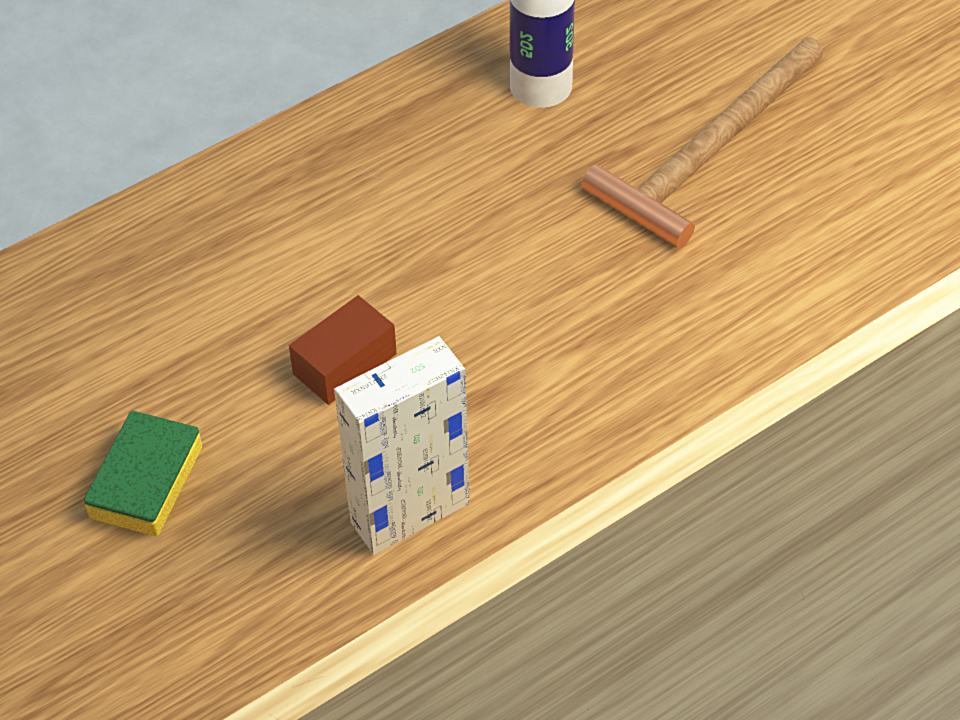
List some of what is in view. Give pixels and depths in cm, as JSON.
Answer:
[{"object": "box", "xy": [404, 444], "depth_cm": 149.7}, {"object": "hammer", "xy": [697, 152], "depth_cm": 182.0}]

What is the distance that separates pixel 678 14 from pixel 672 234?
1.017 ft

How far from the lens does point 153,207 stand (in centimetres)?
182.1

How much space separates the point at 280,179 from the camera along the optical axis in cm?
184.0

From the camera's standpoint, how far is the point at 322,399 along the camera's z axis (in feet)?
5.517

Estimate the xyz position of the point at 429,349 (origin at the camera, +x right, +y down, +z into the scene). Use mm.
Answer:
(-38, -8, 1483)

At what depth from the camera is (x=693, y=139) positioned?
183.1cm

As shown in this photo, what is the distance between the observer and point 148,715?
1.502 meters

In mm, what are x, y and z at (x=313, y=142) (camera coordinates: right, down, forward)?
(-157, -205, 1868)

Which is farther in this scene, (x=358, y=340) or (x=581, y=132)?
(x=581, y=132)

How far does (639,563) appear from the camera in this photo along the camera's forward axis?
1039mm

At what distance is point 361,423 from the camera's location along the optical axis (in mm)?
1445

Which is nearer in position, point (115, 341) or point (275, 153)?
point (115, 341)

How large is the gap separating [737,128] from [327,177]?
0.385 metres

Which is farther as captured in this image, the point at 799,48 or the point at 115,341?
the point at 799,48

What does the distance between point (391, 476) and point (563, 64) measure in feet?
1.708

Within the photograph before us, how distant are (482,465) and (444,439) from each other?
0.121 m

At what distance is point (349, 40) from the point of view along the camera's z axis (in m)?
3.242
